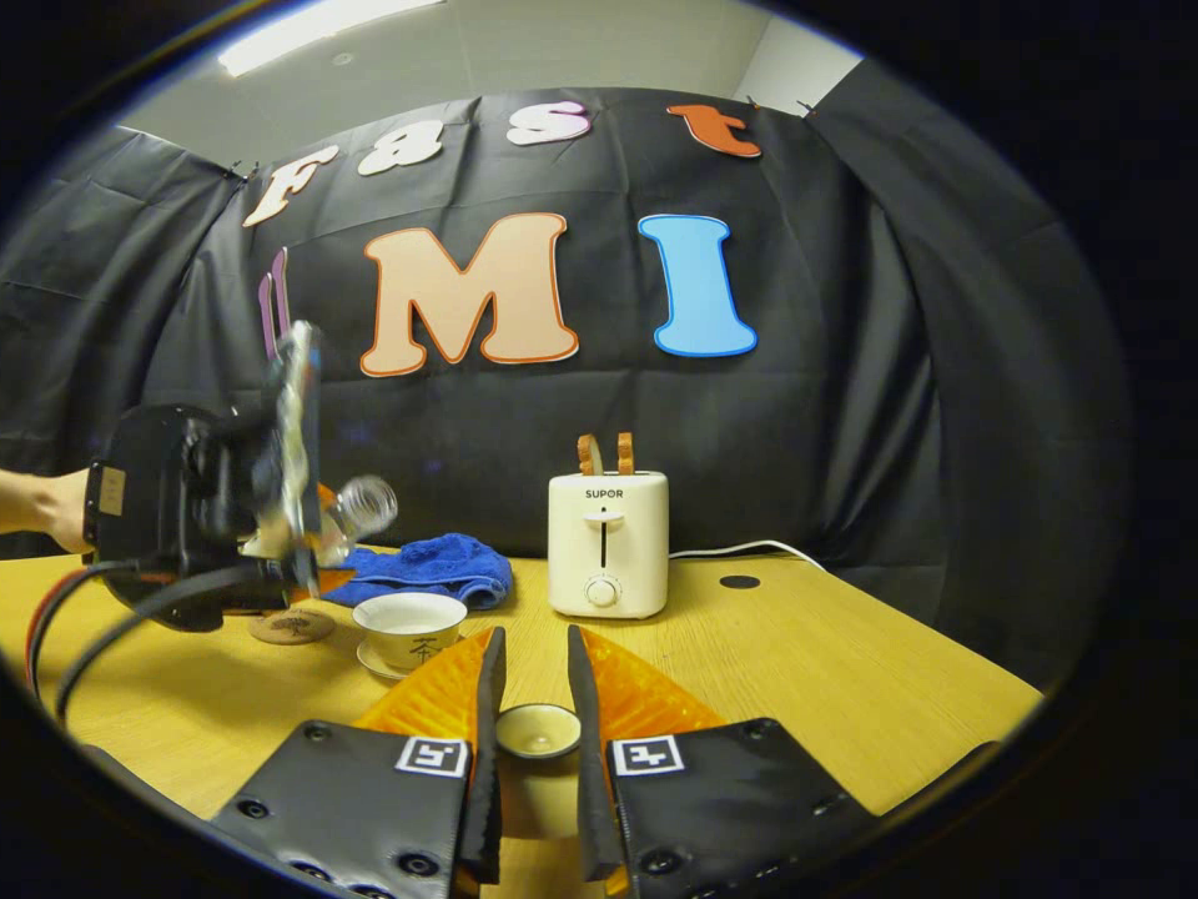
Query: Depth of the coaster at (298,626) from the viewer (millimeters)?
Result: 322 mm
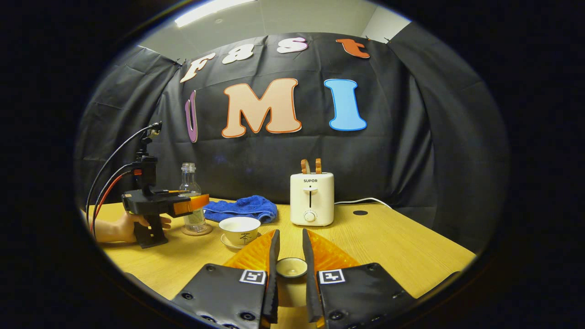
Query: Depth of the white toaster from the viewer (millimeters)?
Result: 384 mm
